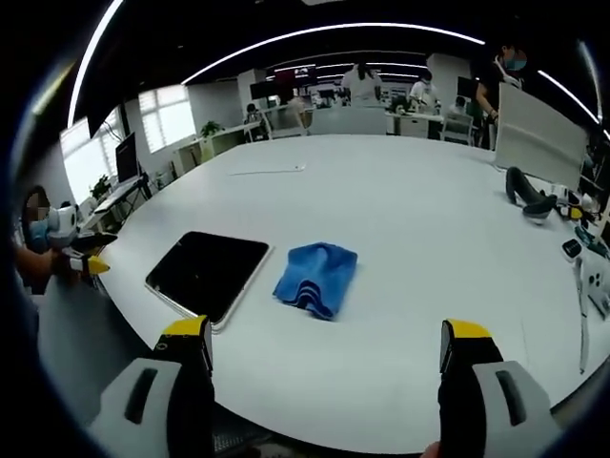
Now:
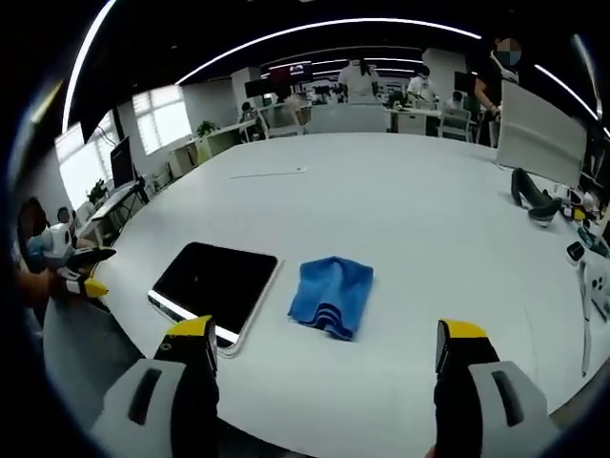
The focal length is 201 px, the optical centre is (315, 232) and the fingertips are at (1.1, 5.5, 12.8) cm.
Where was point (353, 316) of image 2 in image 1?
[334, 295]
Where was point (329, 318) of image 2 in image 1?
[309, 295]
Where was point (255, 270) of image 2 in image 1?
[247, 255]
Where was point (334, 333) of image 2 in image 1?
[315, 312]
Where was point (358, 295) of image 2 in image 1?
[341, 277]
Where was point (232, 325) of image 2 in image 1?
[220, 304]
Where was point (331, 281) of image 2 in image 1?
[315, 264]
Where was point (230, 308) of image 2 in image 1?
[220, 289]
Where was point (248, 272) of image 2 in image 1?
[240, 257]
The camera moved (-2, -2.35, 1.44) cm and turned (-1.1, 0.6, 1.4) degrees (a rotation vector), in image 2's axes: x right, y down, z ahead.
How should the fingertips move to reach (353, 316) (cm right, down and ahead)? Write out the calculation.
Match in image 1: (334, 295)
Lens distortion: too large to triangulate
Estimated depth ≈ 20.2 cm
Right of the camera ≈ 4.1 cm
Down from the camera ≈ 9.1 cm
Offset = (right, down, depth) − fingertips = (4.1, 9.1, 20.2) − (1.1, 5.5, 12.8) = (3.0, 3.6, 7.4) cm
Would closing now pinch that exact spot? no
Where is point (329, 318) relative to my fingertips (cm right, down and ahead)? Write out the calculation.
Match in image 1: (309, 295)
Lens distortion: too large to triangulate
Estimated depth ≈ 19.1 cm
Right of the camera ≈ 1.4 cm
Down from the camera ≈ 8.8 cm
Offset = (right, down, depth) − fingertips = (1.4, 8.8, 19.1) − (1.1, 5.5, 12.8) = (0.3, 3.3, 6.3) cm
Would closing now pinch that exact spot? no
